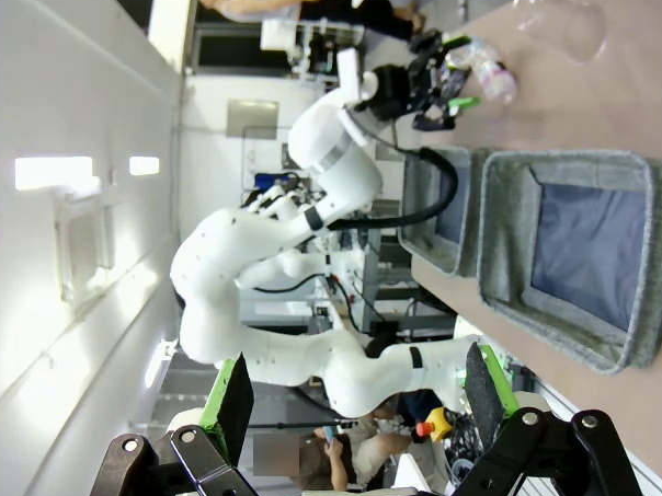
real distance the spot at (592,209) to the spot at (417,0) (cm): 331
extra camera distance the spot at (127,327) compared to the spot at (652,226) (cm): 308
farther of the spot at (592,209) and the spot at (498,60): spot at (498,60)
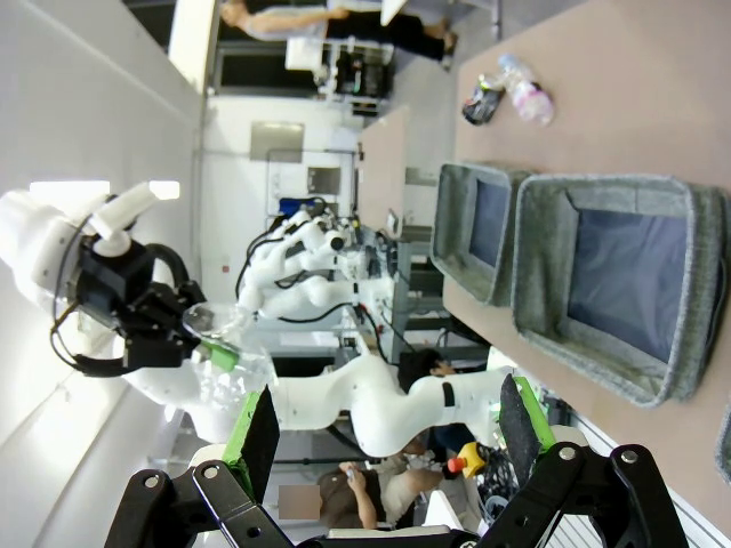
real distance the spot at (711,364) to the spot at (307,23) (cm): 302
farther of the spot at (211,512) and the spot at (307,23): spot at (307,23)
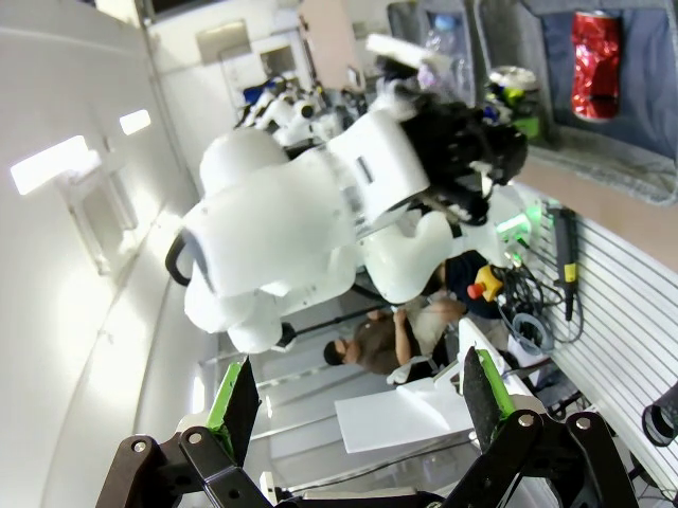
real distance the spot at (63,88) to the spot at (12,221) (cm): 133
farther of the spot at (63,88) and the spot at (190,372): spot at (190,372)
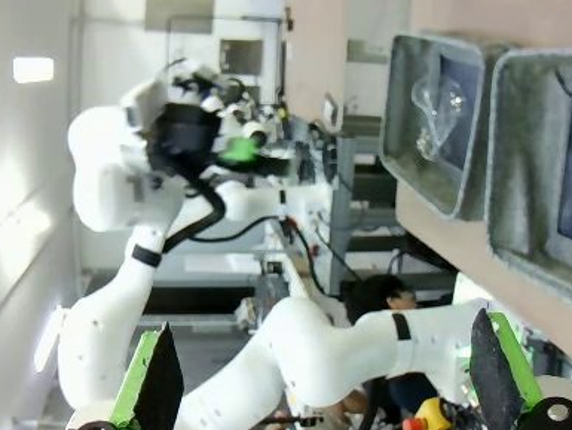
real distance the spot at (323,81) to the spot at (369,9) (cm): 199
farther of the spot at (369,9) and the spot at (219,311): spot at (219,311)
